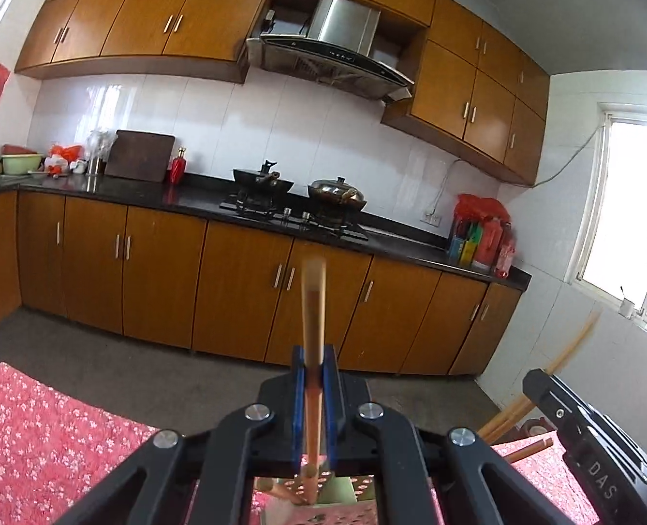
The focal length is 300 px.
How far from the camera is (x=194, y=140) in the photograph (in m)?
1.601

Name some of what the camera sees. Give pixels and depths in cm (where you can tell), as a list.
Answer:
- red floral cloth (24, 454)
- wooden chopstick (314, 305)
- pale green perforated holder (321, 522): 19.1 cm

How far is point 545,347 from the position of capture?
1441 millimetres

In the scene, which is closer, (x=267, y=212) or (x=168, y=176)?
(x=267, y=212)

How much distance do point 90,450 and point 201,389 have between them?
3.546ft

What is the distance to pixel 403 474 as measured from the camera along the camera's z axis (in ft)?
0.169

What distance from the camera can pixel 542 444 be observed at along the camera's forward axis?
147 mm

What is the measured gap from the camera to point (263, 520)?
0.237m

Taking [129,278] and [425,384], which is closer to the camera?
[129,278]

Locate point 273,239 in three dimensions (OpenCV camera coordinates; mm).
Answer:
(-218, -102, 1302)

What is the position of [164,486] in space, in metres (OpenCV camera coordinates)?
(-0.035, 0.049, 0.044)

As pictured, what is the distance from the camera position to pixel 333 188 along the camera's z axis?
1511mm

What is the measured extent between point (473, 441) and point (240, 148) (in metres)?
1.867

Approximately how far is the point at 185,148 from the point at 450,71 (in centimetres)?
167.9

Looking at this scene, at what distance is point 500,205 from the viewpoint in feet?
6.477

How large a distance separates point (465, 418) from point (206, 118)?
2.431 meters

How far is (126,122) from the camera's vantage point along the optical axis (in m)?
1.455

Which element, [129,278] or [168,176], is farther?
[168,176]
